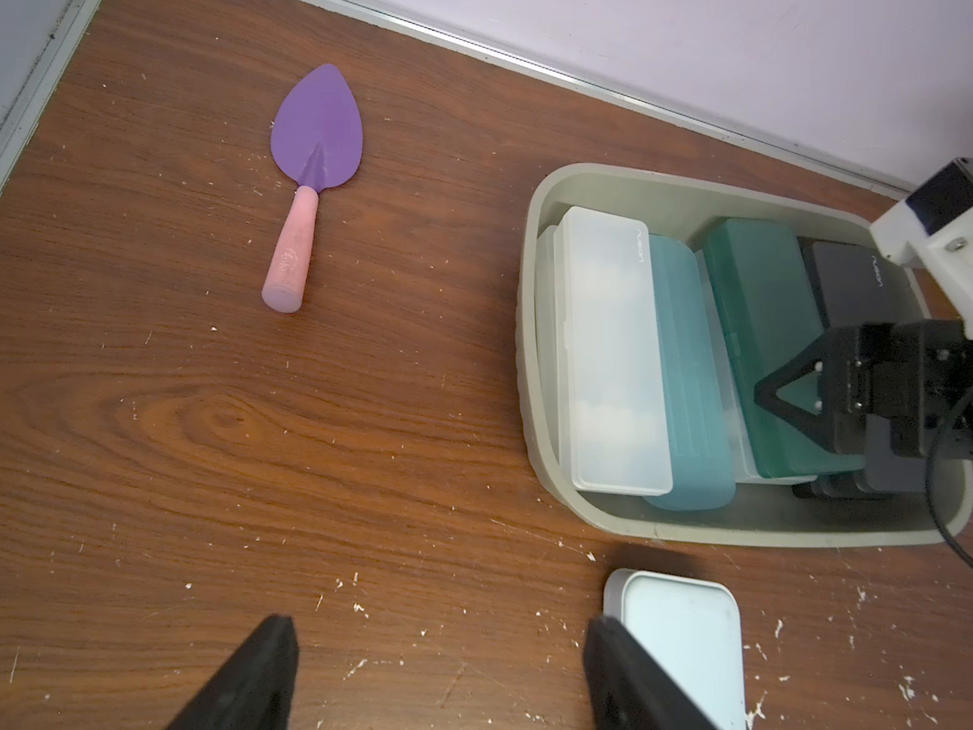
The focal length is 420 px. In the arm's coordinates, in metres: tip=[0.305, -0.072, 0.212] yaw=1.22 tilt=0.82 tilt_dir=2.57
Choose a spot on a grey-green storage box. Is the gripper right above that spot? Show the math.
Grey-green storage box: at (526, 369)
Where the gripper would land: (373, 557)
Gap right in the image: about 0.089 m
Gap up in the image: about 0.109 m
Image right, in the arm's axes = (cos(yaw), sin(yaw)) = (cos(1.22), sin(1.22)) = (0.344, 0.939)
Image up, in the arm's axes = (-sin(yaw), cos(yaw)) = (-0.939, 0.344)
Move = gap right * image right + gap up * image up = 0.089 * (0.344, 0.939) + 0.109 * (-0.939, 0.344) = (-0.072, 0.121) m
New position = tip + move = (0.305, -0.072) + (-0.072, 0.121) = (0.233, 0.049) m
Length of the move = sqrt((-0.072)^2 + 0.121^2) = 0.141 m
Lined up (within 0.02 m)? 0.141 >= 0.02, so no
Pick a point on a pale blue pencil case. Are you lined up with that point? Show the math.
Pale blue pencil case: at (679, 644)
Where the gripper would land: (373, 557)
Gap right in the image: about 0.197 m
Gap up in the image: about -0.050 m
Image right, in the arm's axes = (cos(yaw), sin(yaw)) = (cos(1.22), sin(1.22)) = (0.344, 0.939)
Image up, in the arm's axes = (-sin(yaw), cos(yaw)) = (-0.939, 0.344)
Move = gap right * image right + gap up * image up = 0.197 * (0.344, 0.939) + (-0.050) * (-0.939, 0.344) = (0.115, 0.168) m
New position = tip + move = (0.305, -0.072) + (0.115, 0.168) = (0.420, 0.096) m
Length of the move = sqrt(0.115^2 + 0.168^2) = 0.204 m
Lined up (within 0.02 m)? 0.204 >= 0.02, so no
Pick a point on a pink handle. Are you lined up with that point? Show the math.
Pink handle: at (292, 255)
Where the gripper would land: (373, 557)
Gap right in the image: about -0.068 m
Gap up in the image: about 0.187 m
Image right, in the arm's axes = (cos(yaw), sin(yaw)) = (cos(1.22), sin(1.22)) = (0.344, 0.939)
Image up, in the arm's axes = (-sin(yaw), cos(yaw)) = (-0.939, 0.344)
Move = gap right * image right + gap up * image up = -0.068 * (0.344, 0.939) + 0.187 * (-0.939, 0.344) = (-0.199, 0.000) m
New position = tip + move = (0.305, -0.072) + (-0.199, 0.000) = (0.106, -0.072) m
Length of the move = sqrt((-0.199)^2 + 0.000^2) = 0.199 m
Lined up (within 0.02 m)? 0.199 >= 0.02, so no
